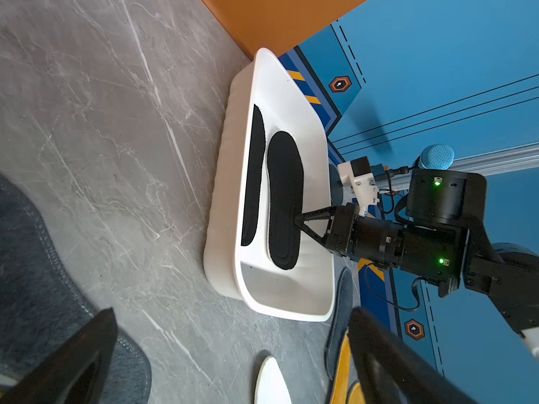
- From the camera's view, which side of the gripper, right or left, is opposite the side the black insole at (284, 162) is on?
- Left
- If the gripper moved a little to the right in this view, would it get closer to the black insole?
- Yes
